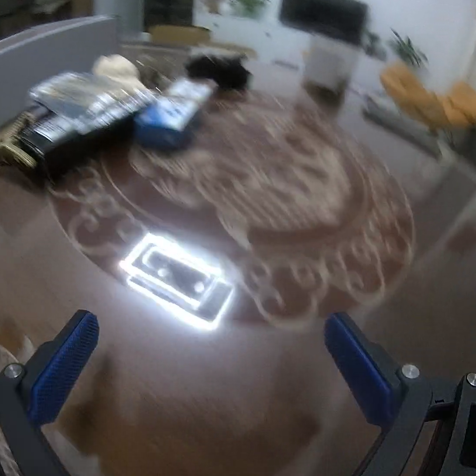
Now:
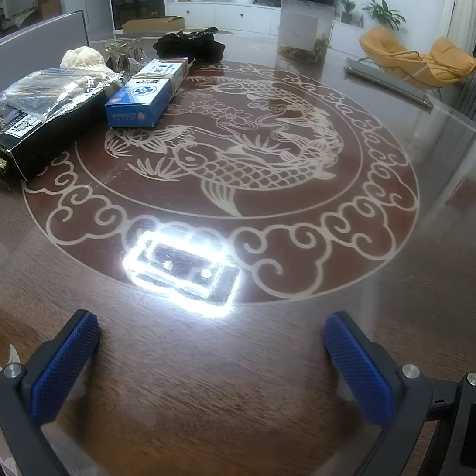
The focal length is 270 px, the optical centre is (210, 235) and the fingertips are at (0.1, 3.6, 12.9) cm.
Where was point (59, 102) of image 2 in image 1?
[92, 111]
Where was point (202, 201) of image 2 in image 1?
[217, 228]
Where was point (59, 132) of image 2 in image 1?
[89, 141]
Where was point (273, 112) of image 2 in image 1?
[289, 149]
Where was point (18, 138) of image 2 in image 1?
[48, 139]
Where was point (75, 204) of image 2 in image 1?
[98, 214]
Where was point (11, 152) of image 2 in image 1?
[41, 153]
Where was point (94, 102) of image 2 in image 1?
[126, 117]
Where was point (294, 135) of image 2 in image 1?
[306, 175]
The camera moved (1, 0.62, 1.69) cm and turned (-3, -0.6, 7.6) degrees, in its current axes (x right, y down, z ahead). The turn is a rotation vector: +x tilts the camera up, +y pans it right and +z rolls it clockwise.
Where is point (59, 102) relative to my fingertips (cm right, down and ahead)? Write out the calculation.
Same point in image 1: (92, 111)
Lens distortion: too large to triangulate
Depth: about 16.4 cm
Right of the camera: about -11.5 cm
Down from the camera: about -10.2 cm
From the fingertips = (right, down, depth) - fingertips = (-11.5, -10.2, 16.4) - (0.1, 3.6, 12.9) = (-11.6, -13.8, 3.5) cm
Between the fingers? no
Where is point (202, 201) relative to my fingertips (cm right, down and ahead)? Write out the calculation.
Same point in image 1: (217, 228)
Lens distortion: small
Corrected for the turn = (217, 228) rotated by (3, 0.6, -7.6) degrees = (218, 213)
Disparity in x = 218 - 202 = 16 px
Pixels from centre = 218 - 210 = 8 px
Depth = (focal length * move right - pixels from centre * move ahead) / disparity = (270 * 1 - 8 * 1.69) / 16 = (270 - 13.52) / 16 = 256.48 / 16 = 16.0 cm
Right of the camera = (x - centre x) * depth / focal length = (202 - 210) * 16.0 / 270 = -0.5 cm
Down from the camera = (y - centre y) * depth / focal length = (201 - 235) * 16.0 / 270 = -2.0 cm
From the fingertips = (right, down, depth) - fingertips = (-0.5, -2.0, 16.0) - (0.1, 3.6, 12.9) = (-0.6, -5.6, 3.1) cm
Between the fingers? no
